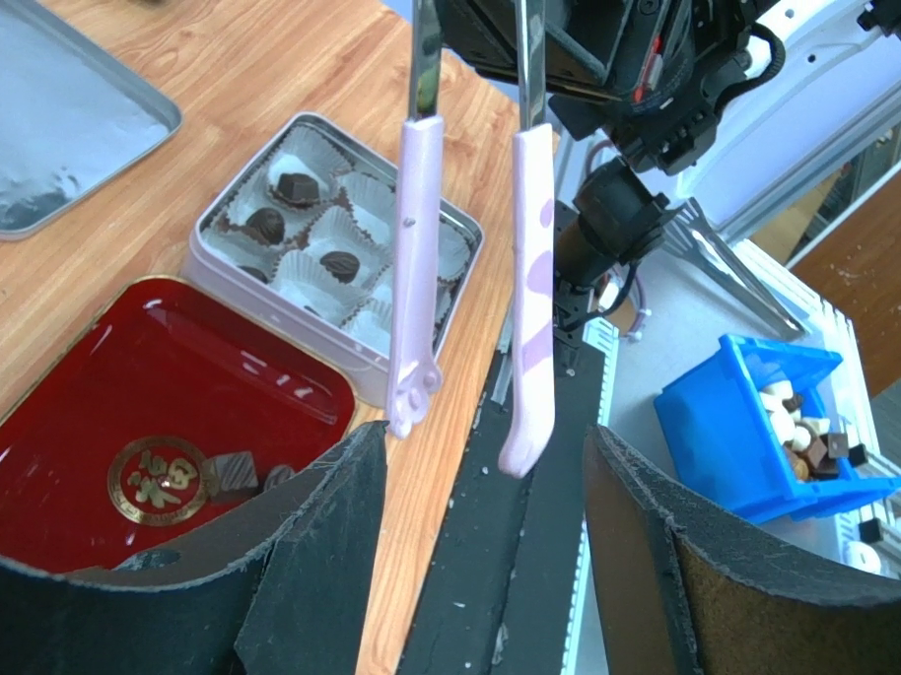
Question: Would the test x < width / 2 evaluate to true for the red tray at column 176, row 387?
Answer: yes

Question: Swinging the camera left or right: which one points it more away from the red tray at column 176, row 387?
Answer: right

